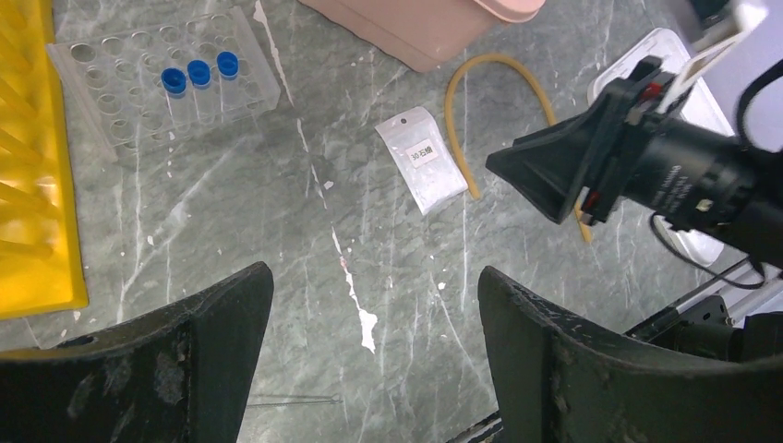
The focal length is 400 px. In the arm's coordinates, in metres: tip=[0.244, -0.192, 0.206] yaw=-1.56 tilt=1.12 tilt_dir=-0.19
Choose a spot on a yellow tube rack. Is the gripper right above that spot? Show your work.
Yellow tube rack: at (32, 166)
Going straight down, the gripper lands at: (289, 287)
Gap right in the picture ≈ -0.176 m
Gap up in the picture ≈ 0.074 m
Picture right, in the arm's axes = (cos(yaw), sin(yaw)) = (cos(-1.56), sin(-1.56)) = (0.011, -1.000)
Picture up, in the arm's axes = (-sin(yaw), cos(yaw)) = (1.000, 0.011)
Move = gap right × picture right + gap up × picture up = -0.176 × (0.011, -1.000) + 0.074 × (1.000, 0.011) = (0.072, 0.177) m
Goal = tip + move = (0.244, -0.192) + (0.072, 0.177) = (0.316, -0.015) m
Distance to move = √(0.072² + 0.177²) = 0.191 m
Lined up (within 0.02 m)? 0.191 ≥ 0.02, so no
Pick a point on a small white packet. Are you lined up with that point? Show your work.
Small white packet: at (422, 160)
Going straight down, the gripper lands at: (289, 287)
Gap right in the picture ≈ 0.116 m
Gap up in the picture ≈ 0.124 m
Picture right, in the arm's axes = (cos(yaw), sin(yaw)) = (cos(-1.56), sin(-1.56)) = (0.011, -1.000)
Picture up, in the arm's axes = (-sin(yaw), cos(yaw)) = (1.000, 0.011)
Move = gap right × picture right + gap up × picture up = 0.116 × (0.011, -1.000) + 0.124 × (1.000, 0.011) = (0.125, -0.115) m
Goal = tip + move = (0.244, -0.192) + (0.125, -0.115) = (0.369, -0.307) m
Distance to move = √(0.125² + (-0.115)²) = 0.170 m
Lined up (within 0.02 m)? 0.170 ≥ 0.02, so no
